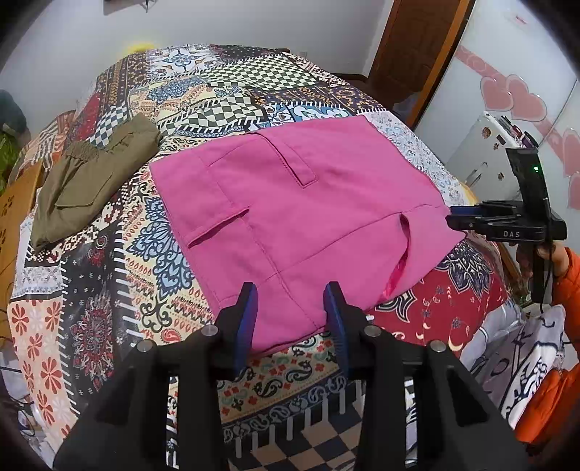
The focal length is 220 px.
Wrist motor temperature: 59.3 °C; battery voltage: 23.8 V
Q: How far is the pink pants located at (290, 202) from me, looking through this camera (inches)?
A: 6.1 inches.
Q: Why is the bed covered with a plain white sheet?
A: The cover on the bed isn't plain white; it's a busy patchwork of patterns in black, white and red.
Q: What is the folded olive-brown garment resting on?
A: It is lying on the patterned bed cover.
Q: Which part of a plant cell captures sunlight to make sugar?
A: The chloroplast
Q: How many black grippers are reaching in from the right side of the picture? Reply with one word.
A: One
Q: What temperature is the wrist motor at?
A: The wrist motor is at 59.3 °C.
